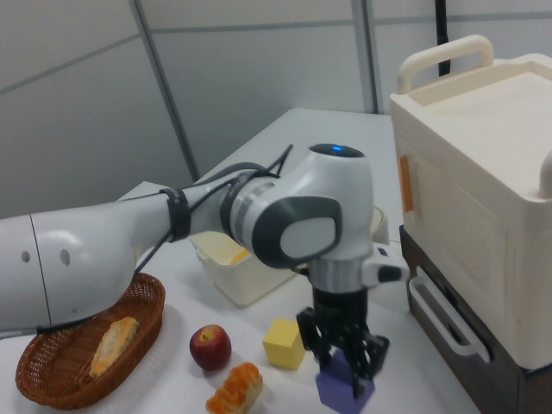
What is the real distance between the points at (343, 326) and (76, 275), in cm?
35.4
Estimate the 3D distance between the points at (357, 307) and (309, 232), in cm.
15.6
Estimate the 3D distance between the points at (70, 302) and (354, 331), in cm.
37.5
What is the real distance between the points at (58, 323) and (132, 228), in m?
0.118
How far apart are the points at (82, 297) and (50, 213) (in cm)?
8.9
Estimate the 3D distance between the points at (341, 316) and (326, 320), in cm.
2.2
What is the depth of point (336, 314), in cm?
67.8
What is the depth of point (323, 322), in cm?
69.3
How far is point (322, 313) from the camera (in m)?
0.690
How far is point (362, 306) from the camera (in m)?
0.685
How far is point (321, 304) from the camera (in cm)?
68.6
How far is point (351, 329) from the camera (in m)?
0.700
